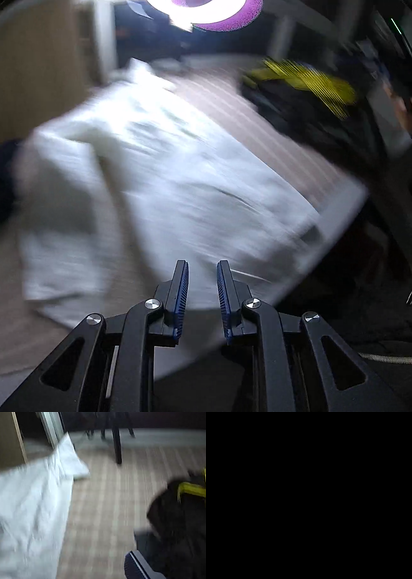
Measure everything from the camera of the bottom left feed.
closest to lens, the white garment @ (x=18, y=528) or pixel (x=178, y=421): the white garment @ (x=18, y=528)
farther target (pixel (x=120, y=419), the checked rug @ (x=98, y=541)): pixel (x=120, y=419)
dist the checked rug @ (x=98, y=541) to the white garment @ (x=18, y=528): 176 mm
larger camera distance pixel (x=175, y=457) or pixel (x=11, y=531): pixel (x=175, y=457)
